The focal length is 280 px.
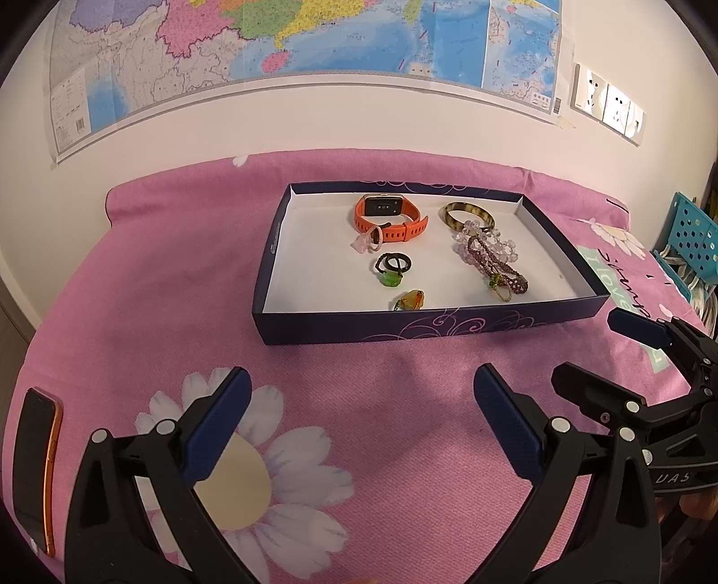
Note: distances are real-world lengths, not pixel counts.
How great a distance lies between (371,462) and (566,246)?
280 millimetres

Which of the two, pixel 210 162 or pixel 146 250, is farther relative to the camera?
pixel 210 162

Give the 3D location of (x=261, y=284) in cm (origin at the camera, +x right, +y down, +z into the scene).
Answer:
(-6.5, -0.3, 17.3)

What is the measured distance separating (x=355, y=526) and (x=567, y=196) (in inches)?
21.49

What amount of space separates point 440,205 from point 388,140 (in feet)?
0.41

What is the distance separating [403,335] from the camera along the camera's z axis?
17.5 centimetres

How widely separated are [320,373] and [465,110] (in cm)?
37.6

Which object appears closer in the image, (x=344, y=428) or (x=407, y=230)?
(x=344, y=428)

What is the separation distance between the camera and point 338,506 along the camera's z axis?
0.343 ft

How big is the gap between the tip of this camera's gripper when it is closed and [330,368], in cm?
4.0

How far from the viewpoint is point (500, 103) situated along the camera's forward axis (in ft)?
0.97

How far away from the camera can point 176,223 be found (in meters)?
0.29

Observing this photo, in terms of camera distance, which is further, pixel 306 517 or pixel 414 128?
pixel 414 128

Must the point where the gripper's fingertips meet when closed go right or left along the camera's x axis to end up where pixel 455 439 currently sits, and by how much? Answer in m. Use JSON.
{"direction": "right", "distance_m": 0.053}

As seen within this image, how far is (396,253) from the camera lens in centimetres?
23.6

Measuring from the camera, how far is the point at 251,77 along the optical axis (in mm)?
257

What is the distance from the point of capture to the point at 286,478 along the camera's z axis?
11.3 centimetres

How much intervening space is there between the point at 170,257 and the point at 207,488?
22.6cm

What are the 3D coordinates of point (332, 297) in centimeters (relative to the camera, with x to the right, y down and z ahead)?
(-2.1, 0.5, 20.3)

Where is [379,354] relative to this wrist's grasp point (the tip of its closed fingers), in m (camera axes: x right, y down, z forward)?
(0.011, 0.006, 0.042)

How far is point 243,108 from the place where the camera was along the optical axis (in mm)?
286

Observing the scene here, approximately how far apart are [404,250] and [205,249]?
0.645 feet

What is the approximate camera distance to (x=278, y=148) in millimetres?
334

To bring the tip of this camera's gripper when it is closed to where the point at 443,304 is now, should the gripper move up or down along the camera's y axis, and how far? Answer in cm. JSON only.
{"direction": "up", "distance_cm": 2.4}

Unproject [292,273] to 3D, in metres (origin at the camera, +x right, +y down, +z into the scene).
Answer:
(-0.056, -0.013, 0.218)

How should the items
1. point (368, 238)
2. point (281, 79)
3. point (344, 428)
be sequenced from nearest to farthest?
point (344, 428) < point (368, 238) < point (281, 79)

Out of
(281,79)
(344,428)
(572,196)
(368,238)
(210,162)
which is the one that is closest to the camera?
(344,428)
